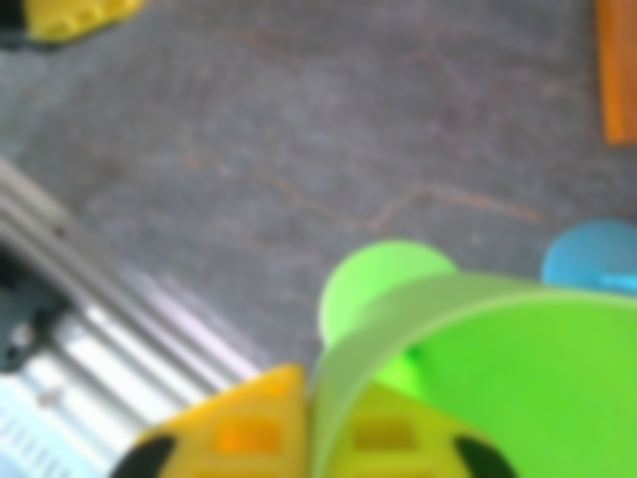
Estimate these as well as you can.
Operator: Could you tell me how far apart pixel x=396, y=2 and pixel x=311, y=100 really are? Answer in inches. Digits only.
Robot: 3.6
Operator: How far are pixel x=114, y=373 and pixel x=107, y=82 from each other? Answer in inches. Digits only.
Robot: 8.5
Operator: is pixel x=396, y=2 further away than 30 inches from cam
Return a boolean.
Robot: False
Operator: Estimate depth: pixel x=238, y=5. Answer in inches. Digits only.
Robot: 12.5
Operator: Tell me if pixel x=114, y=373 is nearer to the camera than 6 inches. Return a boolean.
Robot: False
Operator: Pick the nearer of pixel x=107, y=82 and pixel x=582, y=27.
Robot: pixel x=582, y=27
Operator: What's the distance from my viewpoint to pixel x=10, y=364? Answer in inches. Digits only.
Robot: 12.4
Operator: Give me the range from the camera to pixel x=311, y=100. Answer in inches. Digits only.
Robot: 12.1
